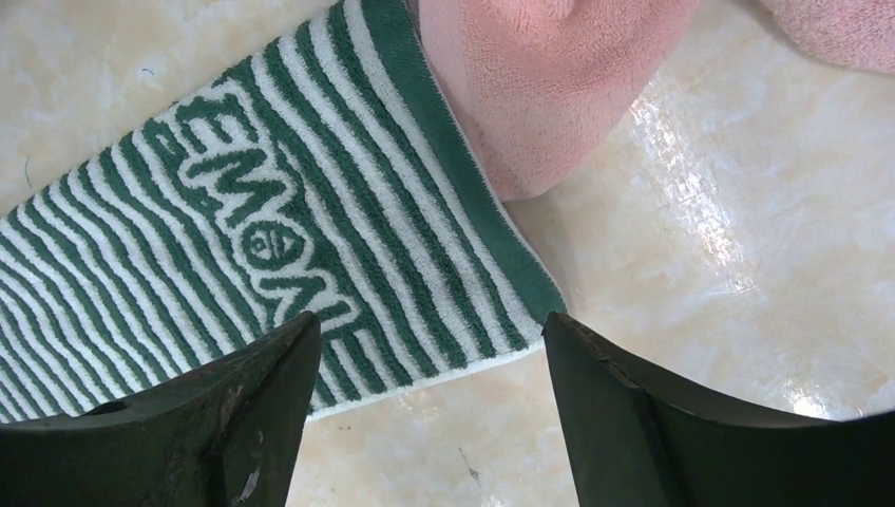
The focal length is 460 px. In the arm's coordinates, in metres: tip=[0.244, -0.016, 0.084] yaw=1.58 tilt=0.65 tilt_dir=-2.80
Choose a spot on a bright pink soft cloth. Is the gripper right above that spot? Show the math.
Bright pink soft cloth: at (840, 31)
Going straight down, the gripper lands at: (474, 264)
Error right in the picture ≈ 0.124 m
Error up in the picture ≈ 0.093 m
Picture right, in the arm's axes = (cos(yaw), sin(yaw)) = (cos(1.58), sin(1.58)) = (-0.009, 1.000)
Picture up, in the arm's axes = (-sin(yaw), cos(yaw)) = (-1.000, -0.009)
Move = error right · picture right + error up · picture up = 0.124 · (-0.009, 1.000) + 0.093 · (-1.000, -0.009) = (-0.094, 0.123) m
Goal = tip + move = (0.244, -0.016) + (-0.094, 0.123) = (0.150, 0.107) m
Distance to move = √((-0.094)² + 0.123²) = 0.155 m
Lined up (within 0.02 m)? 0.155 ≥ 0.02, so no
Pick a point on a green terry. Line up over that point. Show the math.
Green terry: at (290, 200)
Going straight down, the gripper lands at: (474, 264)
Error right in the picture ≈ -0.092 m
Error up in the picture ≈ 0.027 m
Picture right, in the arm's axes = (cos(yaw), sin(yaw)) = (cos(1.58), sin(1.58)) = (-0.009, 1.000)
Picture up, in the arm's axes = (-sin(yaw), cos(yaw)) = (-1.000, -0.009)
Move = error right · picture right + error up · picture up = -0.092 · (-0.009, 1.000) + 0.027 · (-1.000, -0.009) = (-0.026, -0.092) m
Goal = tip + move = (0.244, -0.016) + (-0.026, -0.092) = (0.218, -0.108) m
Distance to move = √((-0.026)² + (-0.092)²) = 0.096 m
Lined up already (within 0.02 m)? 0.096 ≥ 0.02, so no
